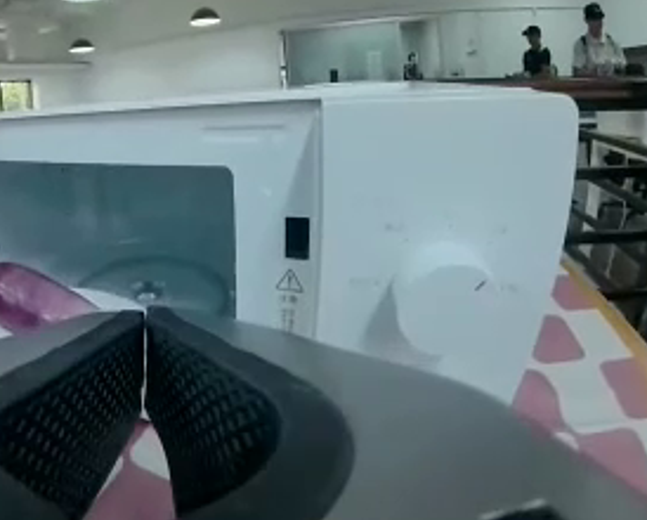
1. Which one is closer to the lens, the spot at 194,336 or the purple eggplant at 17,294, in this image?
spot at 194,336
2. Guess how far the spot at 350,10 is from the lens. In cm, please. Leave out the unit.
457.9
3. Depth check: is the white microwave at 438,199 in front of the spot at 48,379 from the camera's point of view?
No
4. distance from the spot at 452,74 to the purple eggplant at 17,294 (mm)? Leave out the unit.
6004
